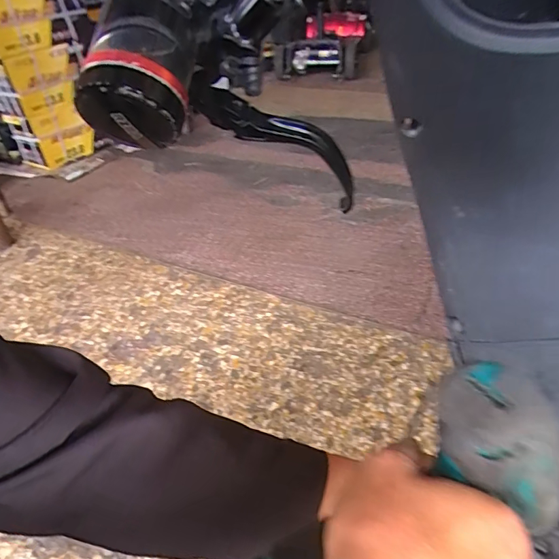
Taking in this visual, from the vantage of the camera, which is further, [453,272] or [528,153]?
[453,272]

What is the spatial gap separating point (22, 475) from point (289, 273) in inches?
35.37

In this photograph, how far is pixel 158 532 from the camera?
0.297 meters

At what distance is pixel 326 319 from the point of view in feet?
3.197

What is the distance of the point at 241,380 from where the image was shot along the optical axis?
33.98 inches

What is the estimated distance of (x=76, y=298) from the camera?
3.672ft

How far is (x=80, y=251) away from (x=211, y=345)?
0.603 metres

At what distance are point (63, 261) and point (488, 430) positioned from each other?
4.270 feet

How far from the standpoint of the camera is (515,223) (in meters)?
0.365

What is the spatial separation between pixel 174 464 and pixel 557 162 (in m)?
0.344

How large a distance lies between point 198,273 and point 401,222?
594 mm

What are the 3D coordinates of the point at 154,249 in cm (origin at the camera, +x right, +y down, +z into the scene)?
(-36.1, -8.8, 126.1)

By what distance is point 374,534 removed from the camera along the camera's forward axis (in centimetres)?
16.8

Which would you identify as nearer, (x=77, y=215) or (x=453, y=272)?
(x=453, y=272)

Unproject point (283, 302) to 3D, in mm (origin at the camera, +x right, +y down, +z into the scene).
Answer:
(9, 55, 1020)

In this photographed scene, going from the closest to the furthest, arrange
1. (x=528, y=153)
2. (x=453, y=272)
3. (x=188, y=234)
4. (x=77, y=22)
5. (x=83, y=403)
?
(x=83, y=403) < (x=528, y=153) < (x=453, y=272) < (x=188, y=234) < (x=77, y=22)

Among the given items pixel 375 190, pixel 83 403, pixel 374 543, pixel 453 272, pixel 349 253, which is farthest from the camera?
pixel 375 190

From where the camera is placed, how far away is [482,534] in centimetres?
17.8

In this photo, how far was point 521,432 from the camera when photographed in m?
0.177

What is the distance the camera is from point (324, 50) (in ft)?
8.339

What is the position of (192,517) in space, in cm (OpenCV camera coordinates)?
(-5.9, 16.1, 29.4)

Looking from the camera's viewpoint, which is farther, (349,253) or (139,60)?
(349,253)

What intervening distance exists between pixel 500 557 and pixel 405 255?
101.6 cm
